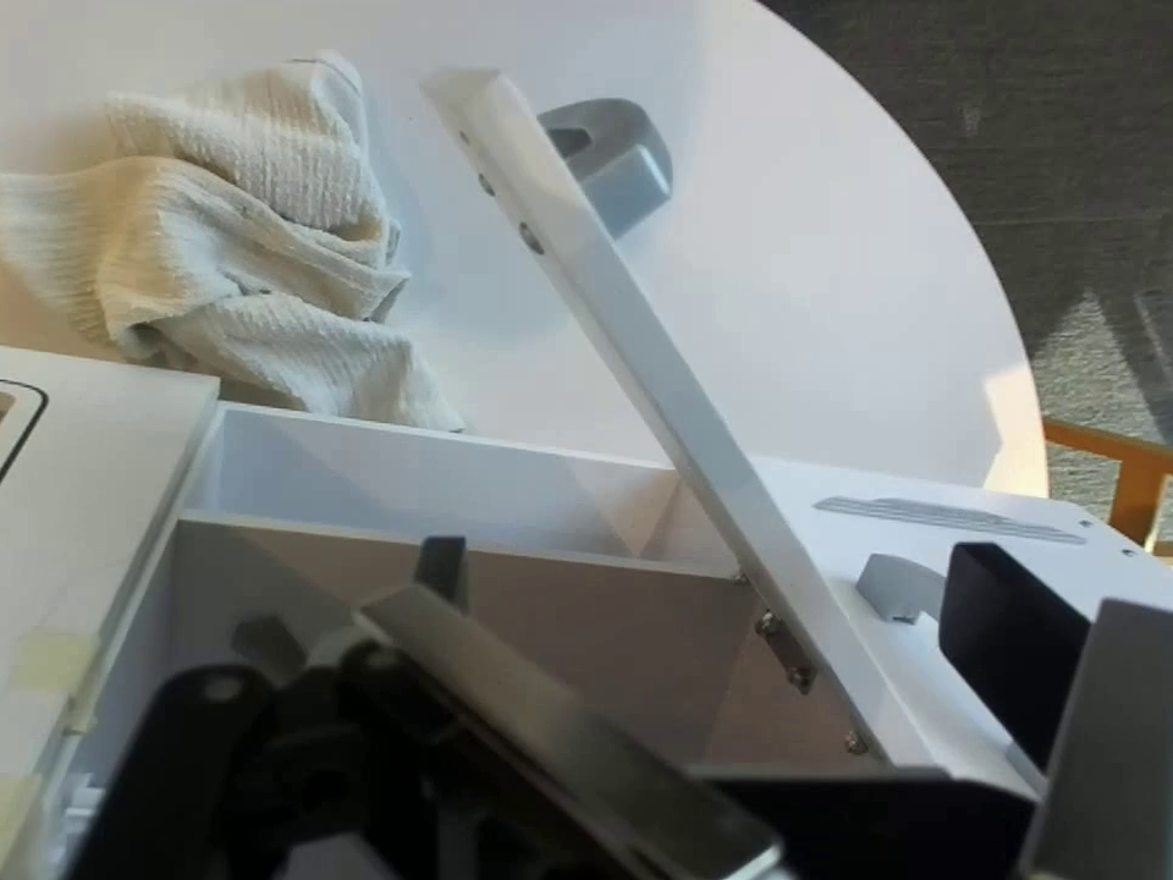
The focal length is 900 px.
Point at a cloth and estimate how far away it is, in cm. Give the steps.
Position in the image: (208, 248)
Endpoints: (73, 326), (399, 229)
Size in the image = √((399 - 73)² + (326 - 229)²) = 340 px
Real size ≈ 16.7 cm
Distance = focal length × real size / size in the image = 900 × 16.7 / 340 = 44.2 cm
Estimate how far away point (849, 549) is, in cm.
40.6
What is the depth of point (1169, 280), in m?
1.398
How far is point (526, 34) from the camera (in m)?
0.449
